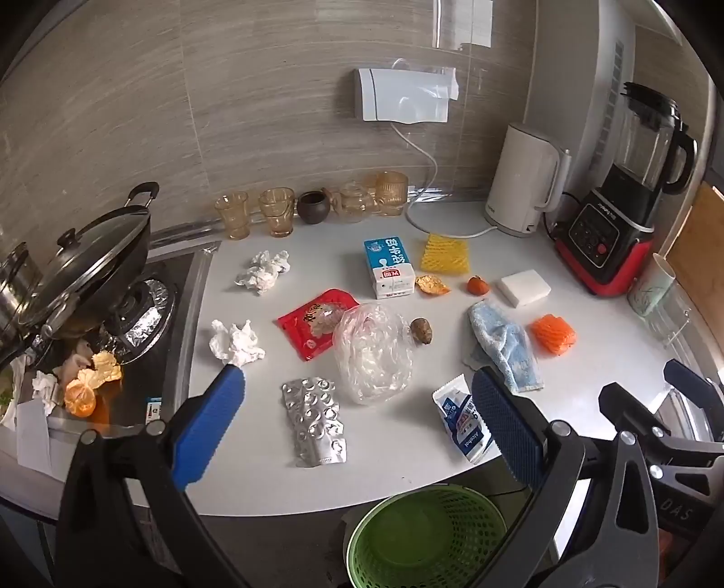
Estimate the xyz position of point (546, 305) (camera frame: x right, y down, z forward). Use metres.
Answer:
(0.353, 0.021, 0.436)

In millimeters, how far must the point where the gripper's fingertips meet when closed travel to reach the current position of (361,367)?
213

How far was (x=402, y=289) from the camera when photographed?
440mm

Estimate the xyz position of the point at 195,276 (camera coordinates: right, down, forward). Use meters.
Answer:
(-0.317, -0.037, 0.480)

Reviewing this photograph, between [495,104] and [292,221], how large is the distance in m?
0.579

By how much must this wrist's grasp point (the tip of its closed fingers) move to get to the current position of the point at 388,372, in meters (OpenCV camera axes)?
(0.039, 0.063, 0.210)

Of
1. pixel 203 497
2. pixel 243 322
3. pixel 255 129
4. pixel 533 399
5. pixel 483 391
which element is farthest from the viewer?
pixel 255 129

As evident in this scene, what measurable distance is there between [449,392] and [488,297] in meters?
0.220

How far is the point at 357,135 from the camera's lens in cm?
52.9

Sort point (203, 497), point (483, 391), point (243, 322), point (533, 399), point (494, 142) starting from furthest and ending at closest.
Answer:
point (494, 142) > point (243, 322) > point (533, 399) > point (203, 497) > point (483, 391)

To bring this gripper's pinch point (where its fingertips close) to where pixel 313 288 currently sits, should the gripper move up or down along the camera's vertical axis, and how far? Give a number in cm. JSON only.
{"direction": "up", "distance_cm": 4.5}

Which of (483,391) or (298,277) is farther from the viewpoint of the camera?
(298,277)

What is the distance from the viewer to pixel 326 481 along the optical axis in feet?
0.857

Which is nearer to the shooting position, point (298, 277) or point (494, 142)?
point (298, 277)

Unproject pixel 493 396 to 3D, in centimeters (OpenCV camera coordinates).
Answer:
(5.1, 3.8, 9.2)

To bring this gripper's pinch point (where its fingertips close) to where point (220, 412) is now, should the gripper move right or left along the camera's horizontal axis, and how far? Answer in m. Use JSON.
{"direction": "left", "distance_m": 0.050}

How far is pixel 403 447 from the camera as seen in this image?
0.949 ft

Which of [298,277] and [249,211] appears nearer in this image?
[298,277]

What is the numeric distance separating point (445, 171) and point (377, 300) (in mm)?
419

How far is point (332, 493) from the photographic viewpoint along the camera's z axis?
252 millimetres

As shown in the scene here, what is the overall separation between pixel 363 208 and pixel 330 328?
0.993 ft

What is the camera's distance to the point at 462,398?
292mm

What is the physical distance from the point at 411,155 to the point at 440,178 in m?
0.109

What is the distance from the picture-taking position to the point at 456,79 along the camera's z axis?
459 mm

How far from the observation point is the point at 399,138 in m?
0.552

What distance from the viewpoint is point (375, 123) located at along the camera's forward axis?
1.690 ft

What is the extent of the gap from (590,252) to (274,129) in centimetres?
71.2
